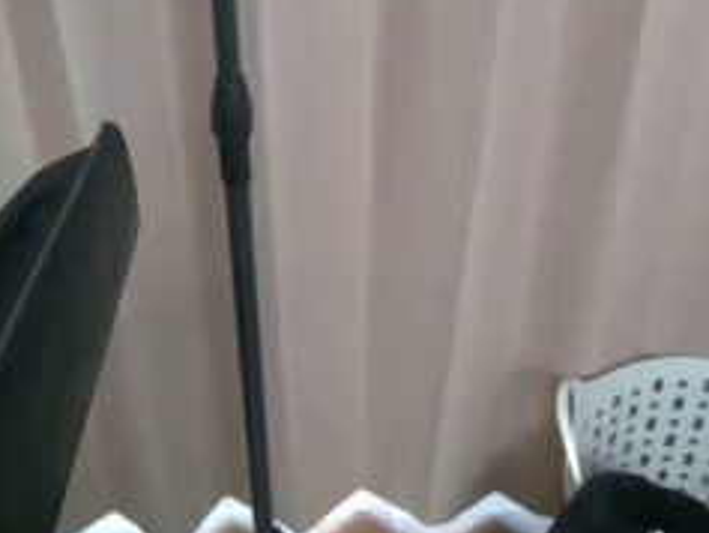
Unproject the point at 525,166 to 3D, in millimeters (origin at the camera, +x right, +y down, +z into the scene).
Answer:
(193, -113, 1081)

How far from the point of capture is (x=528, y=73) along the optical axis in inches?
39.30

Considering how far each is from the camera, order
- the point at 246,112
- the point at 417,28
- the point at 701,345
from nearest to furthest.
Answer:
the point at 246,112 → the point at 417,28 → the point at 701,345

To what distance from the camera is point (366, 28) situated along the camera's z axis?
39.30 inches

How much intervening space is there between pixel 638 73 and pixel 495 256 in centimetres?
28.0

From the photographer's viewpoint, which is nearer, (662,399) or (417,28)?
(417,28)

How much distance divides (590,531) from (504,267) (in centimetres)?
31.8

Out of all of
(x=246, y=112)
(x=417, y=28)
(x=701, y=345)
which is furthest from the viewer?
(x=701, y=345)

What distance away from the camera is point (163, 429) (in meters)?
1.27

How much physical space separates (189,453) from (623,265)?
62.5cm

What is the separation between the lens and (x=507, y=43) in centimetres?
96.2

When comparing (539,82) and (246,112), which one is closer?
(246,112)

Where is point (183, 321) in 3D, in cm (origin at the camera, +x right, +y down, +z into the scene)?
(-20.5, 6.7, 121.1)

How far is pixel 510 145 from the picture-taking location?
1.05 metres

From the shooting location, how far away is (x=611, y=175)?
1064 mm

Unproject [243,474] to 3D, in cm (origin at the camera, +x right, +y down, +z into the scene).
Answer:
(-15.3, 29.4, 141.0)

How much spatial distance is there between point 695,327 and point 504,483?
38.0 cm

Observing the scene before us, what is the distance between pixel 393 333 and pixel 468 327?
108 millimetres

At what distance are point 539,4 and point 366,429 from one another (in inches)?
26.98

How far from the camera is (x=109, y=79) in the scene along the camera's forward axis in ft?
3.19

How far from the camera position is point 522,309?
48.63 inches

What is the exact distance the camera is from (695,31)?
3.161ft
